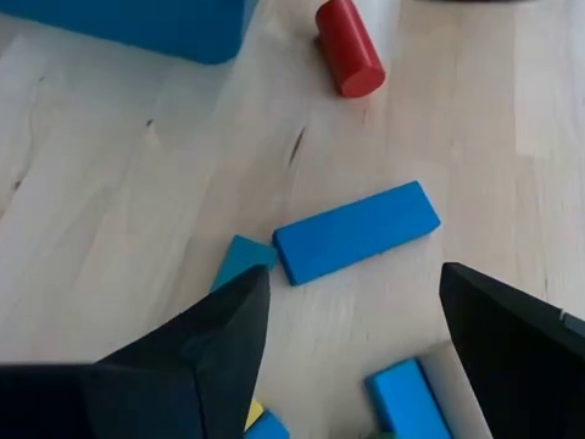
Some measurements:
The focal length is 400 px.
Euclidean distance pixel [462, 117] to the long blue bar at [356, 232] - 5 in.
pixel [20, 109]/pixel [462, 117] closer to camera - Pixel [20, 109].
spatial distance pixel [222, 84] to pixel [27, 276] - 6 in.
depth of the long blue bar at [356, 232] - 8 in.
range to pixel [12, 353] - 7 in.
range to pixel [61, 317] - 8 in.
